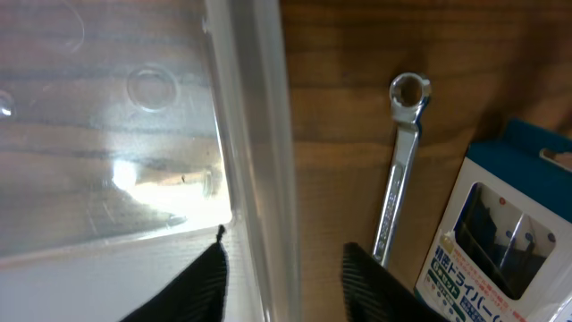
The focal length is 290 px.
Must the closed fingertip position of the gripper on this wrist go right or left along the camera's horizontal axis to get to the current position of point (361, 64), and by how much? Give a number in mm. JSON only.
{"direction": "right", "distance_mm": 38}

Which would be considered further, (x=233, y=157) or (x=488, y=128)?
(x=488, y=128)

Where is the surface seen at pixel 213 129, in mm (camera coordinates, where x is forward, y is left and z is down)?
(140, 34, -15)

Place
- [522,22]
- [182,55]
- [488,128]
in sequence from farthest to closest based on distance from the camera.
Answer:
[488,128] > [522,22] > [182,55]

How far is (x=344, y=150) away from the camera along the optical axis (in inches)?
6.26

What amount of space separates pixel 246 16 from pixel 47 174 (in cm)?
11.7

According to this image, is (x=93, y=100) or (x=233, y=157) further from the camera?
(x=233, y=157)

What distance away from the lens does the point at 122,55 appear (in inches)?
4.66

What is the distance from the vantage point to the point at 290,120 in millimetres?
145

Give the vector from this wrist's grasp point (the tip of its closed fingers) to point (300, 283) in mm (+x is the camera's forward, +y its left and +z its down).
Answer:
(108, -12, 52)

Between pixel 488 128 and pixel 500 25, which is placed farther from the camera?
pixel 488 128

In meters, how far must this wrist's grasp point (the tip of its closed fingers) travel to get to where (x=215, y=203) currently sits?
0.075

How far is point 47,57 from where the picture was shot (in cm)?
11.4

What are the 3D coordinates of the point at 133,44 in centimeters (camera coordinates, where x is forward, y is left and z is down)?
(11.7, 6.1, -4.7)

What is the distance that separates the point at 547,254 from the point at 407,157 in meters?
0.074

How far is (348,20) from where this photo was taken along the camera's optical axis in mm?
128

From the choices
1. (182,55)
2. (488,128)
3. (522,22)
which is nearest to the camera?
(182,55)

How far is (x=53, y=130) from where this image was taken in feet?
0.414

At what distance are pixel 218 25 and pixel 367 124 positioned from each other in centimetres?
8.8

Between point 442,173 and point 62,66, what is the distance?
20.5 centimetres

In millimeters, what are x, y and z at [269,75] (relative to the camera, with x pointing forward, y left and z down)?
(133, 6, -39)

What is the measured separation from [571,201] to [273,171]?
13.3 centimetres

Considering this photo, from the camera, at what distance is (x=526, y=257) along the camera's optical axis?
0.454 ft

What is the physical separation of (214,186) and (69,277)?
102 millimetres

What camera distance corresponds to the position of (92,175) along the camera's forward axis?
0.139 metres

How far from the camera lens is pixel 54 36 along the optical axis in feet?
0.364

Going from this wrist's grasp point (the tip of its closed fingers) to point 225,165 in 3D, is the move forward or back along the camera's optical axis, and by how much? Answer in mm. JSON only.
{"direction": "forward", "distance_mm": 55}
